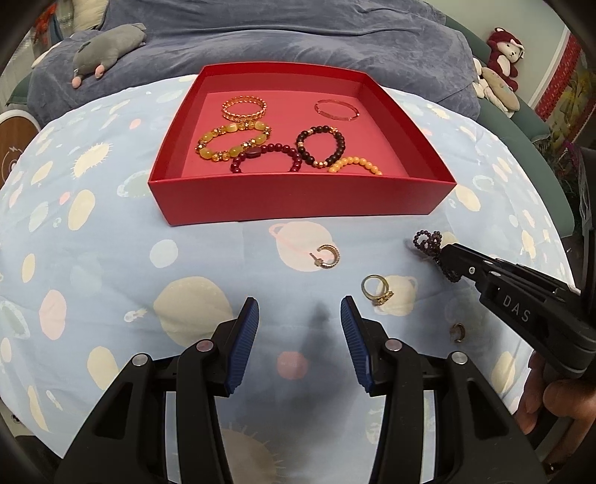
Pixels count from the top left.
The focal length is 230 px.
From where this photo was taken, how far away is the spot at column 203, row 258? About 15.2 cm.
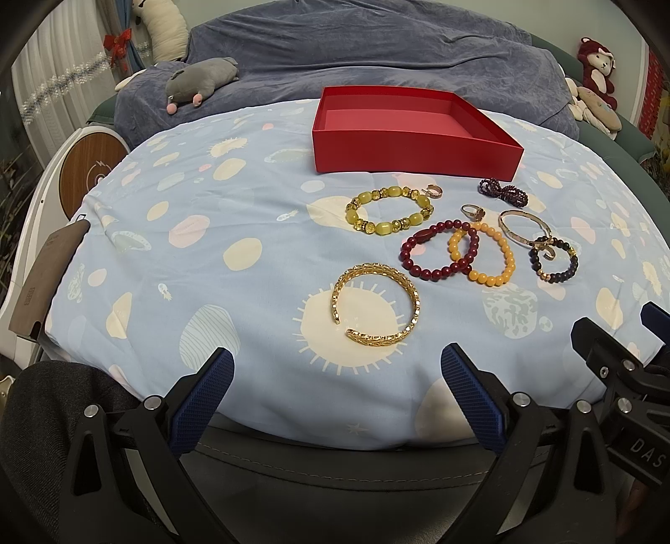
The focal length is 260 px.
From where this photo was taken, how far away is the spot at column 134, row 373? About 13.6 cm.
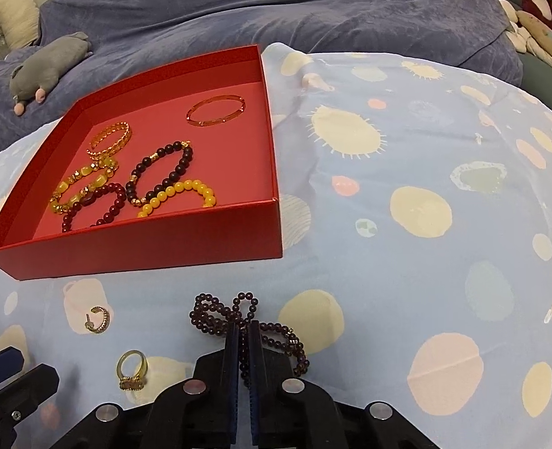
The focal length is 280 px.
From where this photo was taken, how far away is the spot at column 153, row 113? About 29.2 cm.
